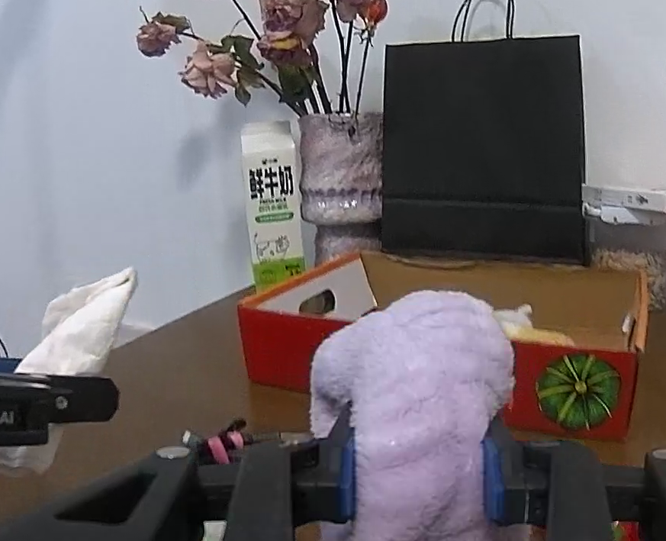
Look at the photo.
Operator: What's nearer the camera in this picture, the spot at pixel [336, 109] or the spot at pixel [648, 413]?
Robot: the spot at pixel [648, 413]
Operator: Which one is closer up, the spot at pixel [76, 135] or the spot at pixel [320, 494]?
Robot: the spot at pixel [320, 494]
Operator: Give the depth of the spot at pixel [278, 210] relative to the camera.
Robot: approx. 75.7cm
